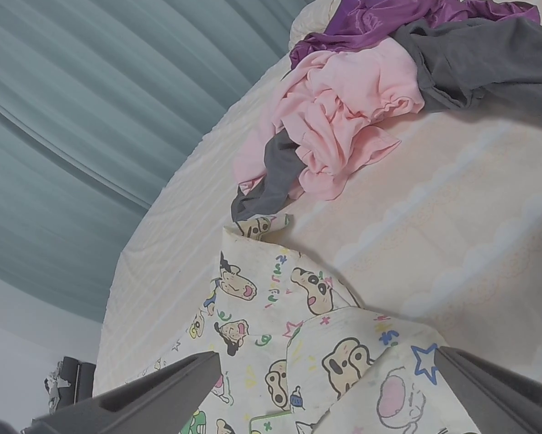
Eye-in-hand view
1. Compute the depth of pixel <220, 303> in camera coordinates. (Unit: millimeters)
259mm from the camera.
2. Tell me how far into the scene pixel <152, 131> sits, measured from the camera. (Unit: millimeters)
I'd estimate 1312mm.
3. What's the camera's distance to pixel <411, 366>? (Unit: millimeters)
Approximately 119mm.
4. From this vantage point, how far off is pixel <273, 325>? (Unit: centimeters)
Close to 20.9cm.
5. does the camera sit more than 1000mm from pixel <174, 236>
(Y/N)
N
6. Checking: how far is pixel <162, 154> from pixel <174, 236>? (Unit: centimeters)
The distance is about 96.0cm.
